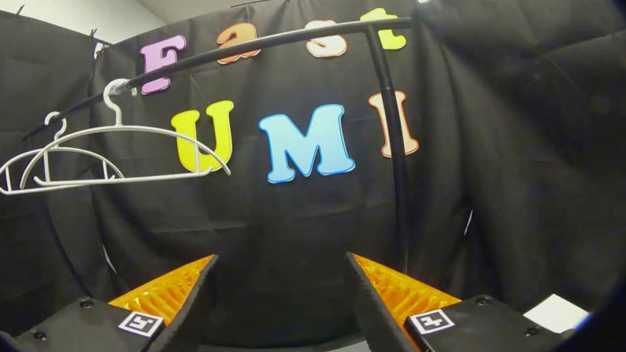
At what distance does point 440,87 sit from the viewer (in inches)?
38.30

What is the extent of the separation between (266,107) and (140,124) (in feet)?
2.05

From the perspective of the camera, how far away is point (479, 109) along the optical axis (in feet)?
2.70

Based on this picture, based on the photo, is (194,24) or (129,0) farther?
(129,0)

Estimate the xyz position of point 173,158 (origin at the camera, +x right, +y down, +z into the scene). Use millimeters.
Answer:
(-610, -76, 985)

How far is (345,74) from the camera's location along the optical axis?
40.35 inches

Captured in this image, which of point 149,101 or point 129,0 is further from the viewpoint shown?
point 129,0

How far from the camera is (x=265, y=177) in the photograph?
101.7 cm

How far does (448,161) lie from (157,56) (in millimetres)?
1517

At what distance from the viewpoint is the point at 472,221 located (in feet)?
3.16

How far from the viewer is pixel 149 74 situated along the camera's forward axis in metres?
0.30

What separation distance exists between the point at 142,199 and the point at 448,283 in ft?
5.16

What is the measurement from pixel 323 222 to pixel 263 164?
0.37m

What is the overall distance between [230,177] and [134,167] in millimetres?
491

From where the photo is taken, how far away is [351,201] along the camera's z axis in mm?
1047

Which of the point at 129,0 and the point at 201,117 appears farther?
the point at 129,0

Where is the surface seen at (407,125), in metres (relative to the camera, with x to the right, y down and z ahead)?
(0.428, -0.244, 1.052)

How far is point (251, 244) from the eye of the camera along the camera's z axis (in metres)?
1.02

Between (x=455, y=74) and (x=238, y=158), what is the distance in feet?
3.40

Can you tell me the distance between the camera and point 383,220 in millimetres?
1064

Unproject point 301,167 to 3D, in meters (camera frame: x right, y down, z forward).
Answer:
(-0.044, -0.039, 1.013)
